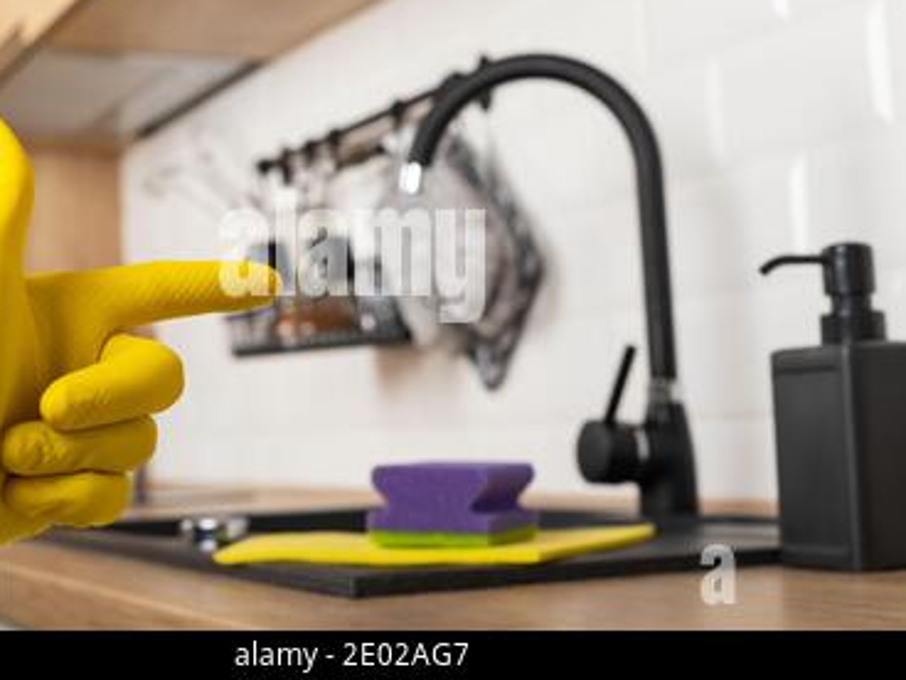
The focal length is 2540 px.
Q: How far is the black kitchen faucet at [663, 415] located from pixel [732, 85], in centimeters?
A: Estimated: 23.9cm.
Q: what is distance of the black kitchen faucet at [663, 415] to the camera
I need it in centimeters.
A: Maybe 156.6cm.
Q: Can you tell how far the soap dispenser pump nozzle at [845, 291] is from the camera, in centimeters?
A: It's roughly 136.6cm from the lens.
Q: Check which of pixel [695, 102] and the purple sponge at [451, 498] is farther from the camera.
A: Pixel [695, 102] is the farther one.
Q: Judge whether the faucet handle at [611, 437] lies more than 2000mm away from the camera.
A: No.
